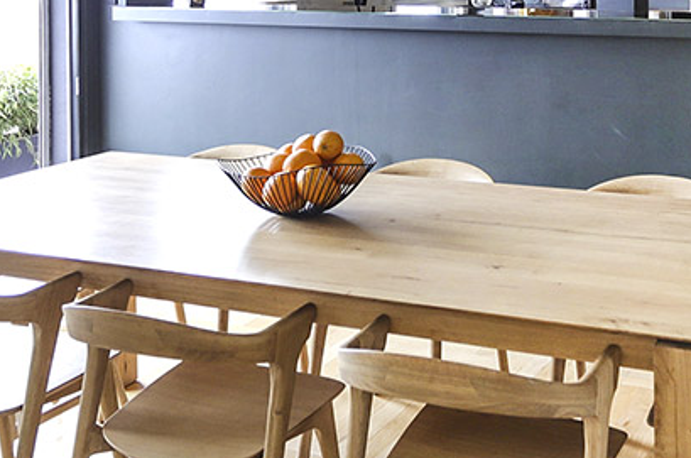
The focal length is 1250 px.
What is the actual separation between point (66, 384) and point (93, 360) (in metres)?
0.25

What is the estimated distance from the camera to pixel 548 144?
15.1 feet

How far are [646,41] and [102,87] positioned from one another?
7.98 ft

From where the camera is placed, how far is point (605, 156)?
4.51 metres

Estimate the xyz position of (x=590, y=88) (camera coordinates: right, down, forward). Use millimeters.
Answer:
(870, -502, 4489)

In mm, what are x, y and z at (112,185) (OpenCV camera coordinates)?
(-636, -120, 3389)

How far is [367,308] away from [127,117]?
340 centimetres

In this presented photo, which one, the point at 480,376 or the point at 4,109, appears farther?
the point at 4,109

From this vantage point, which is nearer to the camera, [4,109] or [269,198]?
[269,198]

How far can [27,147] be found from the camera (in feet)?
17.3

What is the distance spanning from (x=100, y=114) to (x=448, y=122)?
66.4 inches

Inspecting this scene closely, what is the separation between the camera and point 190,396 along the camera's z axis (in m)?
2.60

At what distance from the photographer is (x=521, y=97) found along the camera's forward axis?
4614 millimetres

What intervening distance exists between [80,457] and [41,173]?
1339 millimetres

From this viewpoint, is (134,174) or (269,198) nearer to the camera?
(269,198)

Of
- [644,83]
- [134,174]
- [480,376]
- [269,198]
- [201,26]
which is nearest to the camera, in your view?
[480,376]

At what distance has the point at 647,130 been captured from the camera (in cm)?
442

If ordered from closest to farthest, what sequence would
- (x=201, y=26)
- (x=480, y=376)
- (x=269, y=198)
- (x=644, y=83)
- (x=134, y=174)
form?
(x=480, y=376)
(x=269, y=198)
(x=134, y=174)
(x=644, y=83)
(x=201, y=26)

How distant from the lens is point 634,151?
4.46 metres

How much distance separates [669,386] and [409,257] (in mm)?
648

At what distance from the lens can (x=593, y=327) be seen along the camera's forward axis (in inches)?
83.6

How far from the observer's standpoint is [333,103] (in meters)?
4.99

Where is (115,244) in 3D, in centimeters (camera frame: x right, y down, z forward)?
(-49, 3, 268)
